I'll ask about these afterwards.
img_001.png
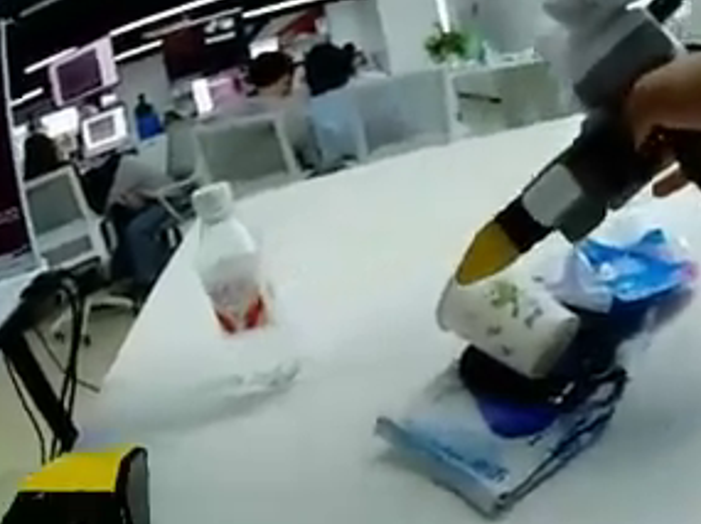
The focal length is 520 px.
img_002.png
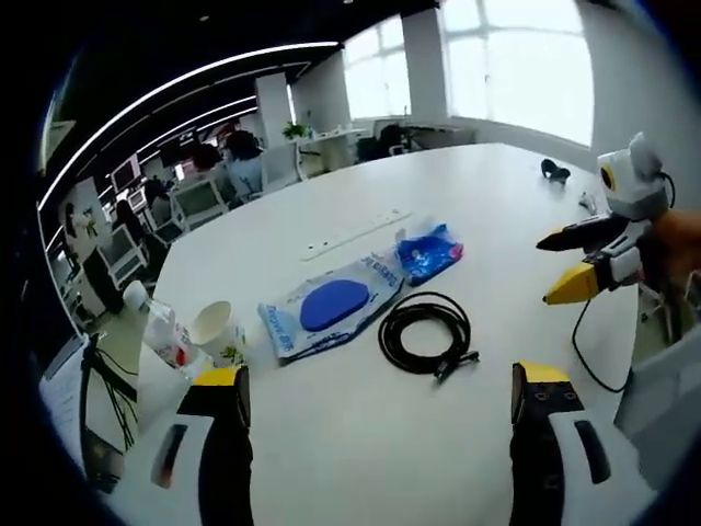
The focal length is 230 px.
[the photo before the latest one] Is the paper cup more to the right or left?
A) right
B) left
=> A
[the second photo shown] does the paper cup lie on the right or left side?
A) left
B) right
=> A
